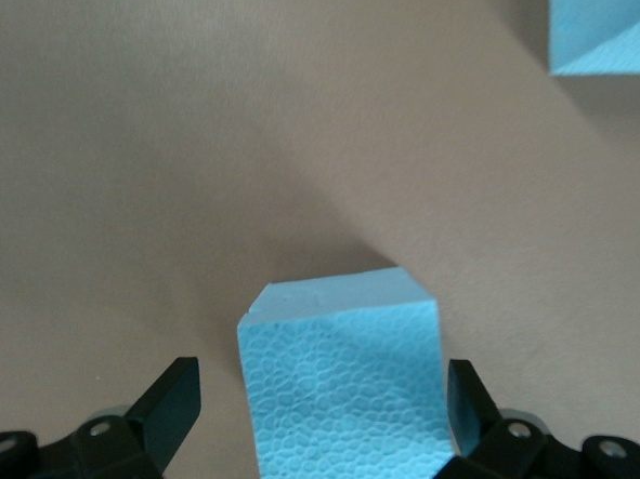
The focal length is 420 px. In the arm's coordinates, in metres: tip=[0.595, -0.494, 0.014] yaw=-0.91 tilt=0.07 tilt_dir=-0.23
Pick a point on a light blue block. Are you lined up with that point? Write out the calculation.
Light blue block: at (341, 383)
Going straight down, the gripper lands at: (323, 382)
Error right in the image ≈ 0.006 m
Error up in the image ≈ 0.016 m
Image right, in the arm's axes = (cos(yaw), sin(yaw)) = (cos(-0.91), sin(-0.91)) = (0.614, -0.790)
Image up, in the arm's axes = (-sin(yaw), cos(yaw)) = (0.790, 0.614)
Move = error right * image right + error up * image up = 0.006 * (0.614, -0.790) + 0.016 * (0.790, 0.614) = (0.016, 0.005) m
Target = tip + move = (0.595, -0.494) + (0.016, 0.005) = (0.611, -0.489) m
Length of the move = sqrt(0.016^2 + 0.005^2) = 0.017 m
Lined up (within 0.02 m)? 0.017 < 0.02, so yes
